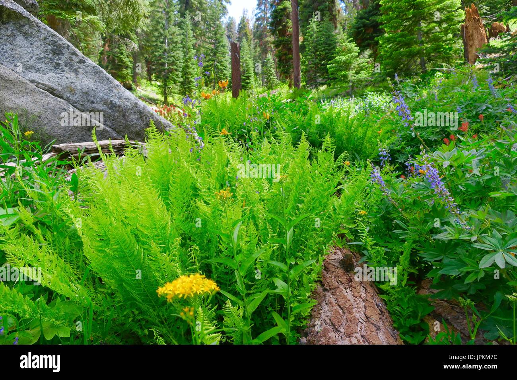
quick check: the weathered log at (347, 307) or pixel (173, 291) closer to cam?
Closer: pixel (173, 291)
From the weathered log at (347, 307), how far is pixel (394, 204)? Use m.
Somewhere around 0.59m.
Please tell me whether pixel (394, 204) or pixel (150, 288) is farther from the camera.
Pixel (394, 204) is farther.
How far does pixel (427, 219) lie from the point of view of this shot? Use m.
Looks like 1.62m.
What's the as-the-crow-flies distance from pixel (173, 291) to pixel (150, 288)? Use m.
My estimate is 0.39m.
